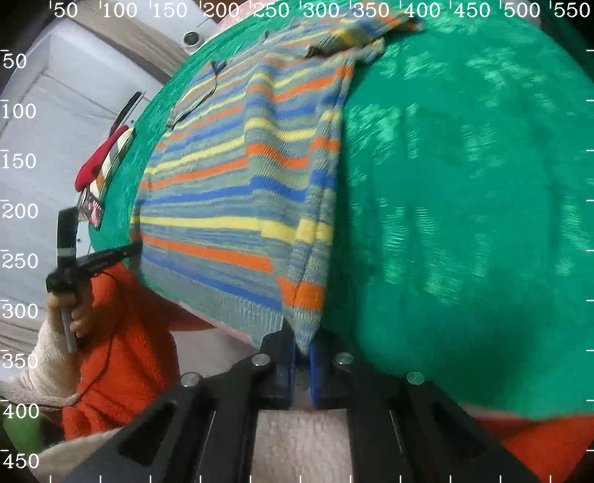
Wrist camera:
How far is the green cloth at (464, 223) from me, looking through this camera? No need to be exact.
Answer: Roughly 104 mm from the viewpoint.
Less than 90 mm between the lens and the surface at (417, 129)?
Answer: No.
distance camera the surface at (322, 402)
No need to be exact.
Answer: About 67 mm.
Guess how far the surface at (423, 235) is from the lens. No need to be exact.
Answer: The surface at (423, 235) sits about 115 mm away.
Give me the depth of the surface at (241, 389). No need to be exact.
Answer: I'd say 65 mm.
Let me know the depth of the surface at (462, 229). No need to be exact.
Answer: Depth: 105 mm.
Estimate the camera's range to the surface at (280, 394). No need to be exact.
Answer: That's 68 mm.
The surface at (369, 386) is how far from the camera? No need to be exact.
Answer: Maybe 66 mm.
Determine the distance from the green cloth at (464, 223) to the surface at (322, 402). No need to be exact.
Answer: About 116 mm apart.
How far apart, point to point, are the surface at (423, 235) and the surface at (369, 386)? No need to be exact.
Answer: Around 87 mm.
